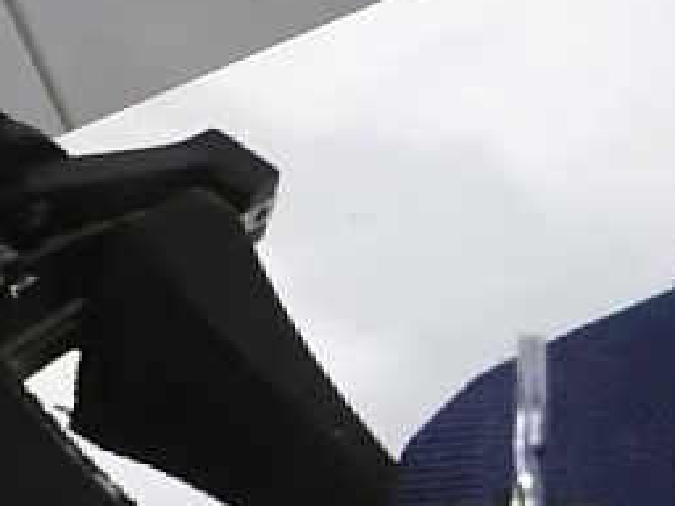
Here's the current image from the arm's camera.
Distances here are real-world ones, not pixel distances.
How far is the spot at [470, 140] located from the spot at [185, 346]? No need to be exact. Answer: Around 44 cm.
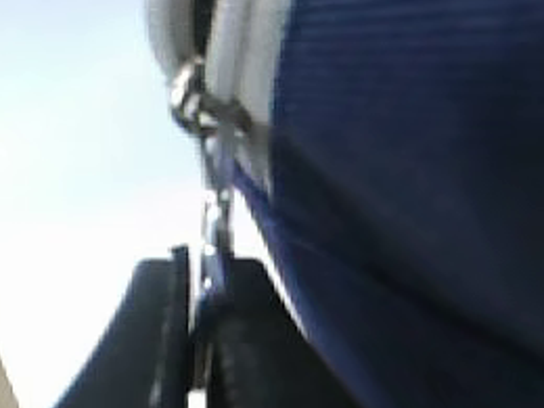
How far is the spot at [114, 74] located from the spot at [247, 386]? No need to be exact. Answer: Around 22 cm.
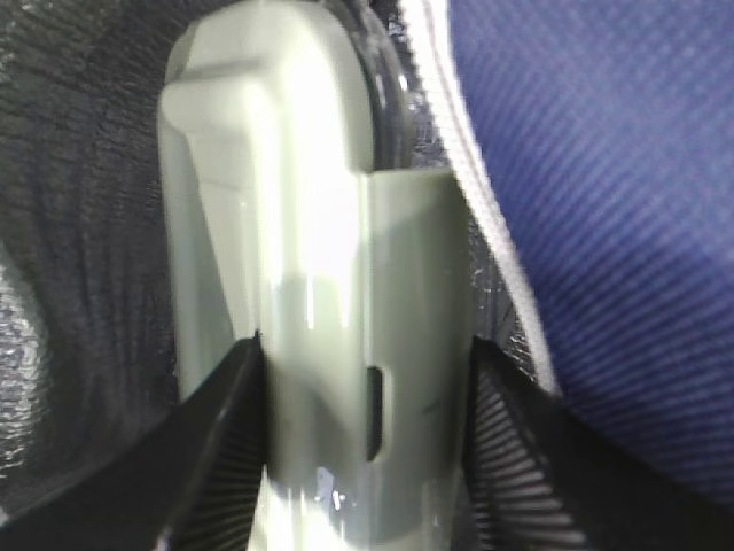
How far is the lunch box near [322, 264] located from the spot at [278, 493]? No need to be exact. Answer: Around 5 cm.
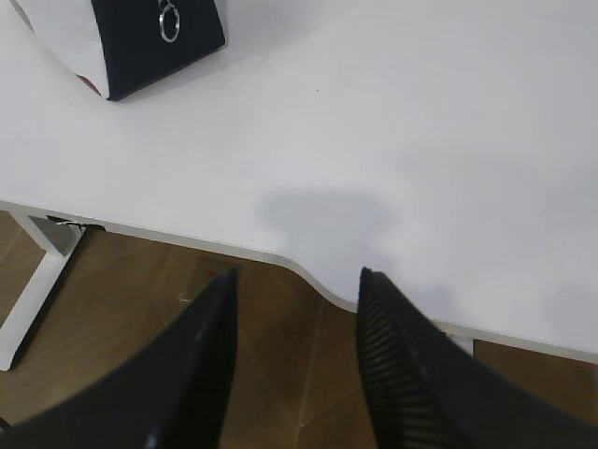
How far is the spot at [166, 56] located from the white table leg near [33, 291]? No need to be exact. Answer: Around 95 cm.
